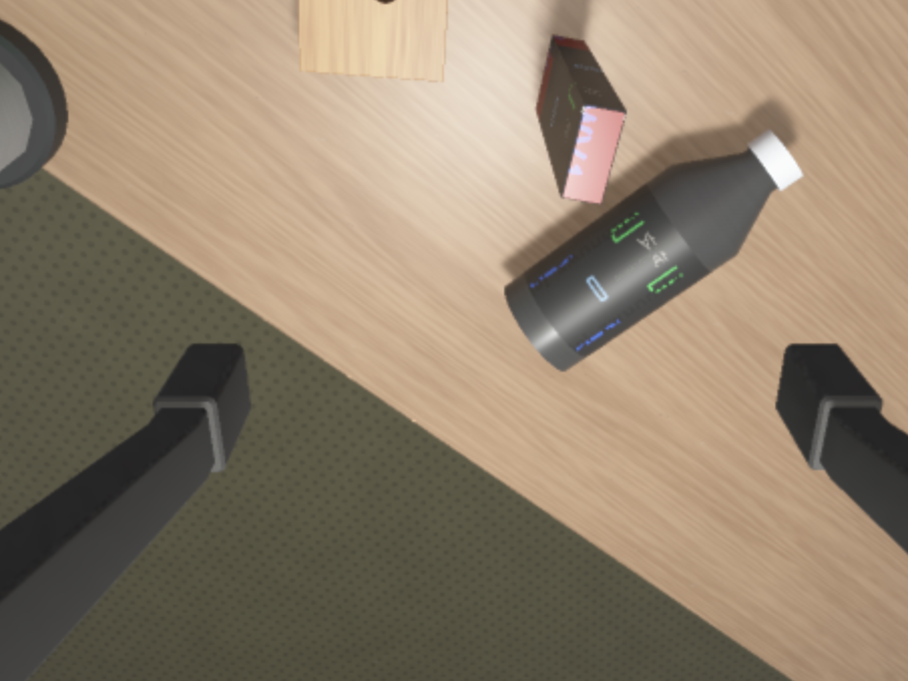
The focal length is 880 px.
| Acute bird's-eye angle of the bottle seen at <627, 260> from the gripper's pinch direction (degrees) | 39 |
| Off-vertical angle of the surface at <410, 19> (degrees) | 90 |
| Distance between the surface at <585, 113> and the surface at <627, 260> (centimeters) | 12.8 |
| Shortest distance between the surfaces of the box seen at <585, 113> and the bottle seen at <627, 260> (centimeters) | 4.9 |
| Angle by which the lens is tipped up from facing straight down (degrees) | 31 |
